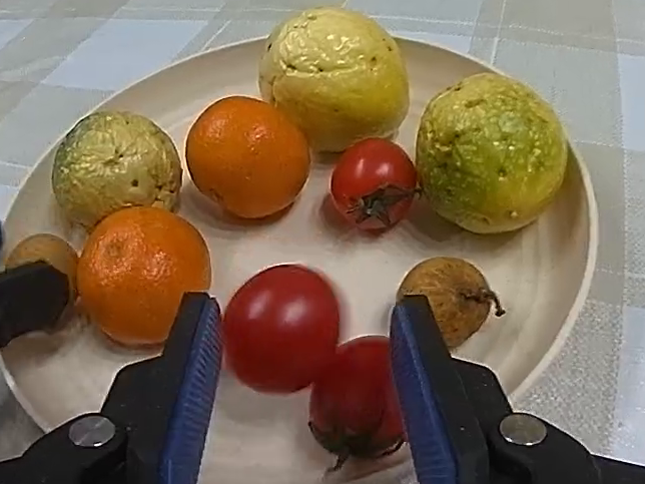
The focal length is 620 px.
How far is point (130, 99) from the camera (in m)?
0.250
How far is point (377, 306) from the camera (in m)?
0.181
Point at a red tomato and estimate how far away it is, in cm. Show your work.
Pixel: (283, 320)
Opposite edges: (281, 265), (281, 393)
Size in the image = 393 - 265 = 128 px
Physical size ~ 3.1 cm
Distance from the camera = focal length * physical size / size in the image = 620 * 3.1 / 128 = 15.0 cm
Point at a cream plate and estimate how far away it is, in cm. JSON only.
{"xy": [261, 455], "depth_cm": 14.9}
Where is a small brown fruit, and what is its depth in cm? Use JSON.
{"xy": [456, 288], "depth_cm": 15.4}
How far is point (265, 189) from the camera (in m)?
0.196
